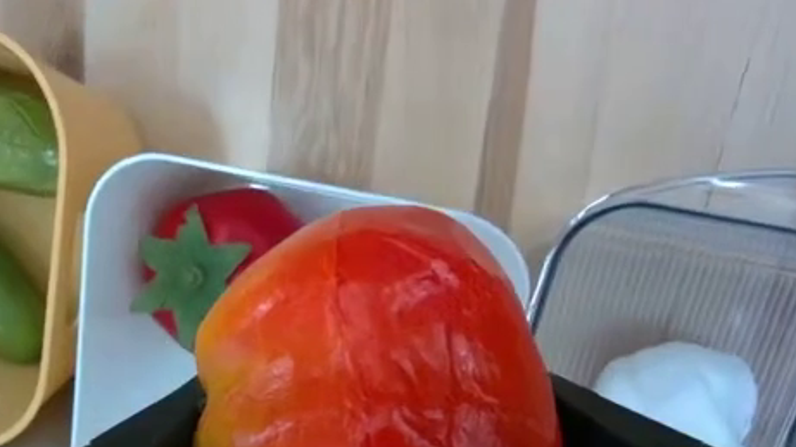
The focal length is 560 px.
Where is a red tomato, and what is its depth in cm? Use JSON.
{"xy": [373, 423], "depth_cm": 7.3}
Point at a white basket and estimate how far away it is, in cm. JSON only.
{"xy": [116, 216], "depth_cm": 18.2}
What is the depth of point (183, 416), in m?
0.086
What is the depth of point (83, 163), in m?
0.188
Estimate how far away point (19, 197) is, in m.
0.262
